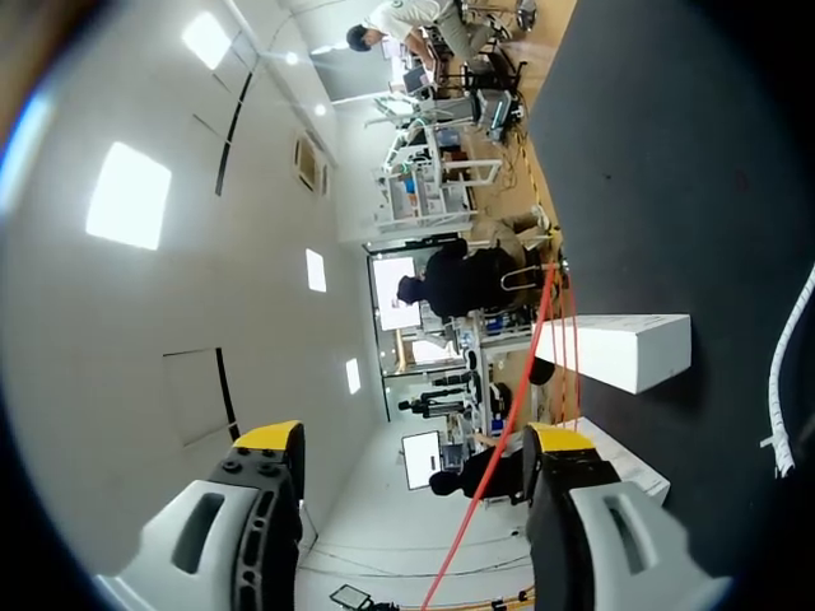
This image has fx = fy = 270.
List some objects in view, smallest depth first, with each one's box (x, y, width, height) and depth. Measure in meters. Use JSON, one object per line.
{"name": "white desk", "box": [462, 312, 75, 123], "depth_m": 1.912}
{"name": "white desk", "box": [424, 123, 79, 64], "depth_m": 2.680}
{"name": "ceiling light panel", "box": [306, 249, 20, 44], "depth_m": 3.730}
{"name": "ceiling light panel", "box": [345, 359, 15, 36], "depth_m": 4.860}

